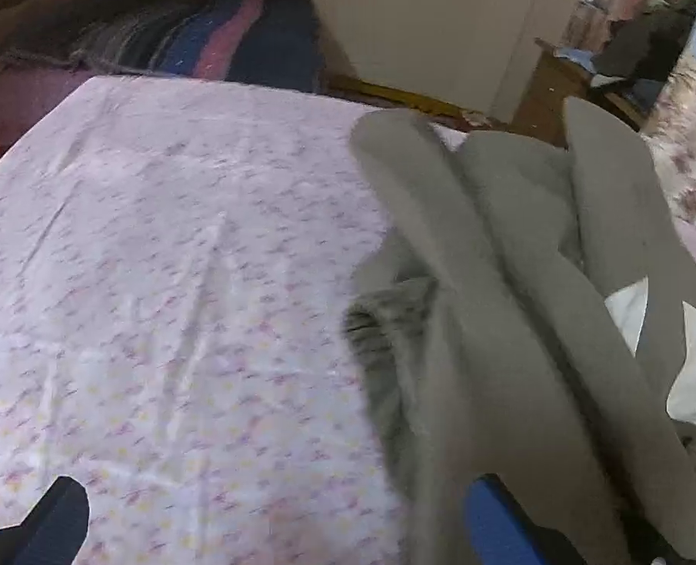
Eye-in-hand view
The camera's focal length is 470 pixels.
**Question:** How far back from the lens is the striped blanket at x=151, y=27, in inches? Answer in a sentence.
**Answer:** From where the picture was taken, the striped blanket at x=151, y=27 is about 46.1 inches away.

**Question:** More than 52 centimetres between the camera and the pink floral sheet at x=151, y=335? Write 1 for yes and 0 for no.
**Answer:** 0

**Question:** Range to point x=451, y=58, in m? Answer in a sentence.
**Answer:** The range from the camera to point x=451, y=58 is 2.409 metres.

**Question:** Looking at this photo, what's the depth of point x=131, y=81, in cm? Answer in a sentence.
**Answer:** In camera coordinates, point x=131, y=81 has a depth of 42.6 centimetres.

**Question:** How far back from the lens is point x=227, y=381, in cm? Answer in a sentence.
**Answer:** The distance from the camera to point x=227, y=381 is 20.7 centimetres.

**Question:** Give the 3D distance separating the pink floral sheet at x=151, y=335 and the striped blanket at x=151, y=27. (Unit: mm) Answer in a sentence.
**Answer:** Measured in 3D, the distance from the pink floral sheet at x=151, y=335 to the striped blanket at x=151, y=27 is 1325 millimetres.

